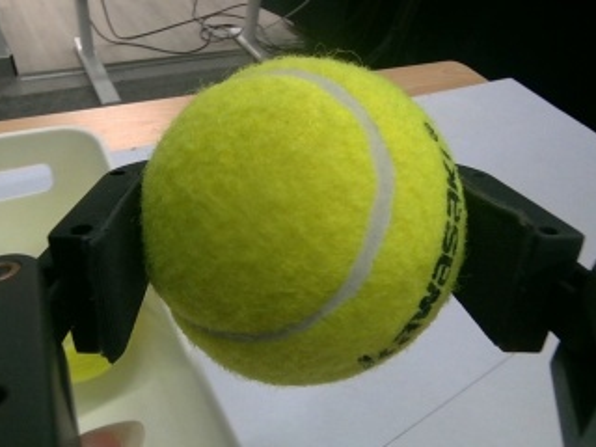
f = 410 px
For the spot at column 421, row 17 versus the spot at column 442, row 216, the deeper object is the spot at column 421, row 17.
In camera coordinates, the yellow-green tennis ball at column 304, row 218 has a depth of 67 millimetres.
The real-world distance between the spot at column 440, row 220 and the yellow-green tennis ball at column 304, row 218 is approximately 26 millimetres.
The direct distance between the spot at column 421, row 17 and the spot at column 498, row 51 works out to 338 millimetres.
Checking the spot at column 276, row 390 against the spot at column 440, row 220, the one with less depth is the spot at column 440, row 220.
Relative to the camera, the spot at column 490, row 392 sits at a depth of 275 millimetres.
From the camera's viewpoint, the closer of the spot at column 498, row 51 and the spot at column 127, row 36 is the spot at column 498, row 51.
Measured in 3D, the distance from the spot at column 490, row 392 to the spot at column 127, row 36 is 2147 millimetres.
